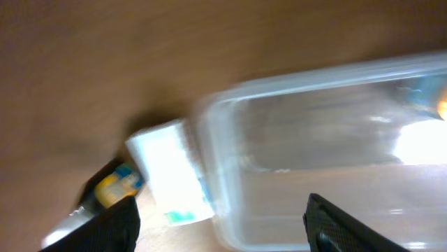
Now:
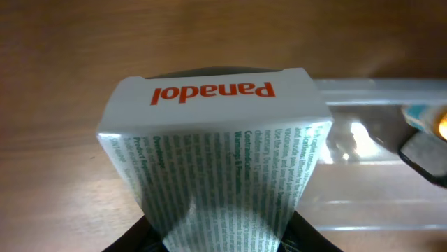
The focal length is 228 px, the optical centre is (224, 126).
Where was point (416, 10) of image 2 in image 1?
out of view
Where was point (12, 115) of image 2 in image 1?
[24, 141]
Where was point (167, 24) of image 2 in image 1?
[138, 43]
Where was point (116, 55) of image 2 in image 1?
[99, 78]
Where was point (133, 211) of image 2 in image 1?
hidden
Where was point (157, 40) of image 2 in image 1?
[132, 59]
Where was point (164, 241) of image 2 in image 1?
on the gripper
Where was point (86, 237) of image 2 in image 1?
out of view
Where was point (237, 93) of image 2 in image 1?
moved
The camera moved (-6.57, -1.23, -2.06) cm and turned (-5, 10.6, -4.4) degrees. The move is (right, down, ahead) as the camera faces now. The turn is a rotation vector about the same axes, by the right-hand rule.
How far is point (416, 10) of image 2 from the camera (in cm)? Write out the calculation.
Match in image 1: out of view, so can't triangulate
Estimated depth ≈ 22.9 cm
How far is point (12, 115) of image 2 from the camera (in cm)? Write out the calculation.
Match in image 1: (24, 141)
Lens distortion: small
With the camera's turn undone = (24, 141) rotated by (5, -10.6, 4.4) degrees = (-67, 102)
Parallax in x = -67 - 12 = -79 px
Pixels from centre = -67 - 224 = -291 px
Depth = (focal length × move right - pixels from centre × move ahead) / parallax = (228 × (-6.57) - (-291) × (-2.06)) / (-79) = (-1497.96 - 599.46) / (-79) = -2097.42 / (-79) = 26.5 cm
